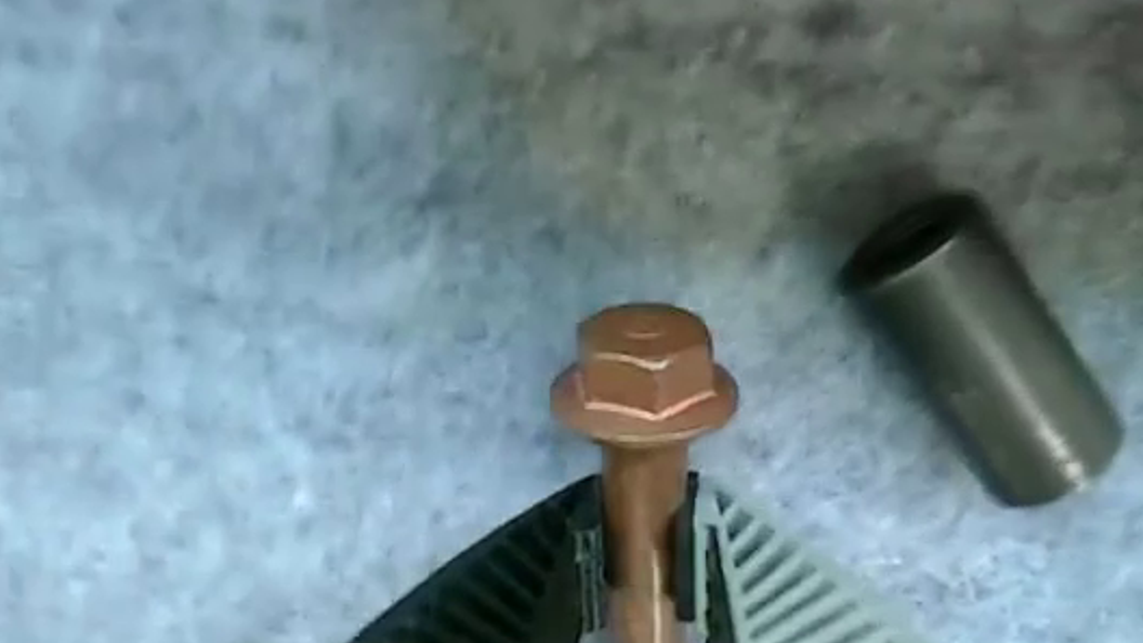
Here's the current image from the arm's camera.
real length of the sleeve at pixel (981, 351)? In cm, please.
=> That's around 3.6cm.
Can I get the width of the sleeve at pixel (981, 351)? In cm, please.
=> About 1.6cm across.
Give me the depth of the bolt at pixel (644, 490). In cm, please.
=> 11.0cm from the camera.
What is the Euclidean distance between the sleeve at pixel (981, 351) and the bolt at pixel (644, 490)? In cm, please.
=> Best guess: 4.0cm.
